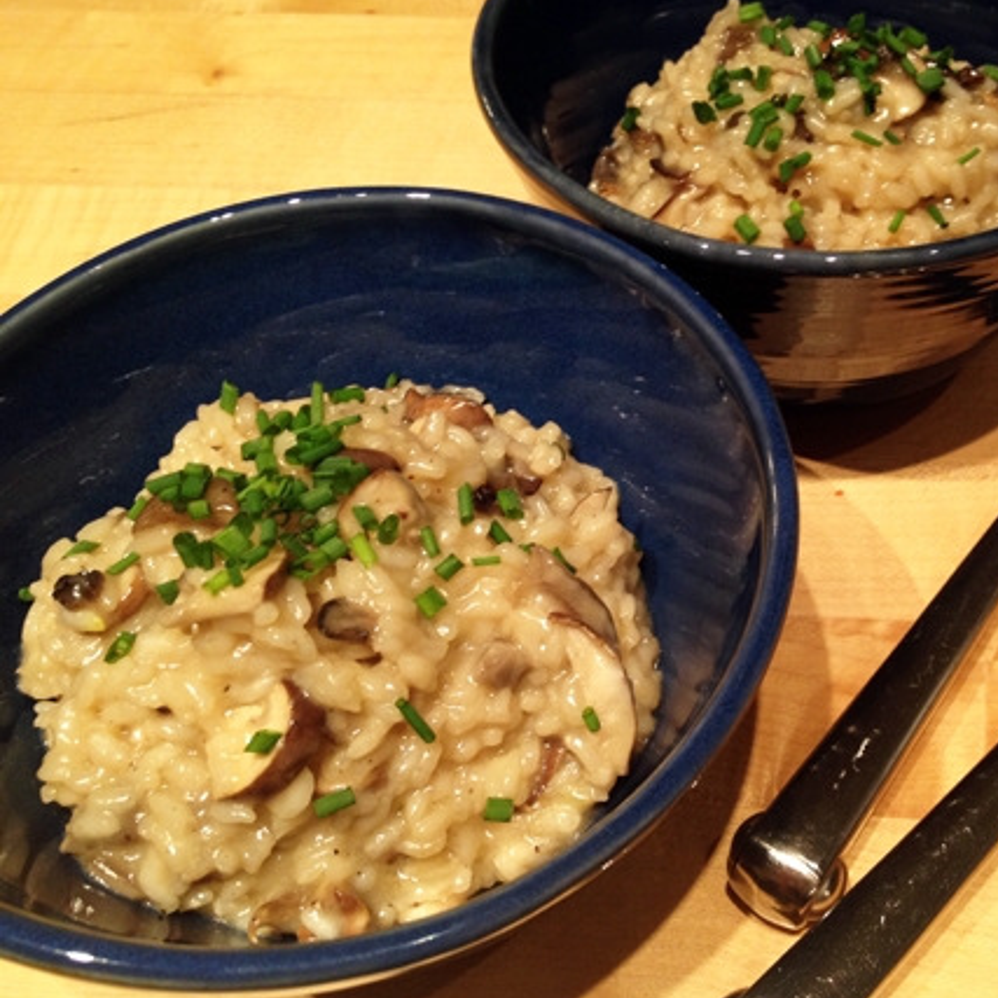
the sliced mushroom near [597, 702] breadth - 1.4 centimeters
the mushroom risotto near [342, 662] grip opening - 11.8 centimeters
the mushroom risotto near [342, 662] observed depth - 31.8 centimeters
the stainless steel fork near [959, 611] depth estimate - 37.5 centimeters
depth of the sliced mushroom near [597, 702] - 32.7 centimeters
